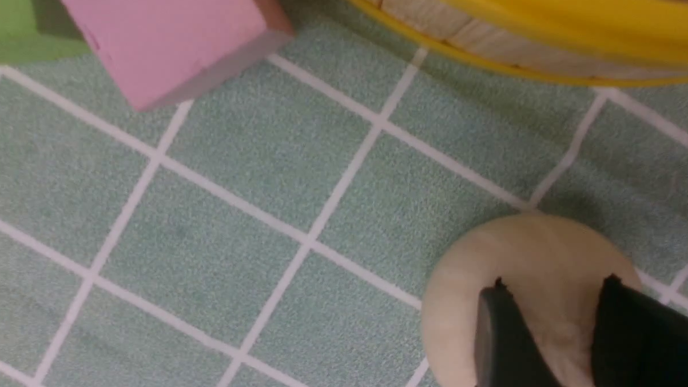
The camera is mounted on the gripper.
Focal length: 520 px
Which sits in front relative to the camera, the point at (553, 245) or the point at (254, 187)?
Answer:
point at (553, 245)
Depth of the point at (422, 82) from the viewer, in inches? Digits only.
Answer:
5.9
How far does the camera sit from the point at (398, 300), in inches? Digits only.
Answer:
6.2
Need depth of the point at (289, 55) from the camera. I need it in inches. Digits only.
Answer:
5.9
depth from camera for the point at (4, 256)
I need it in inches. Digits only.
Answer:
6.3
I want to know how far the point at (273, 235) is from the camera. I need it in inches. Digits only.
Answer:
6.1
Kindly provide the distance between the point at (273, 235) and the point at (289, 55). I need it in inches. Digits only.
Answer:
2.1
Estimate the distance that separates the point at (422, 82) and the point at (254, 187). I need it in inches. Digits only.
Answer:
2.3
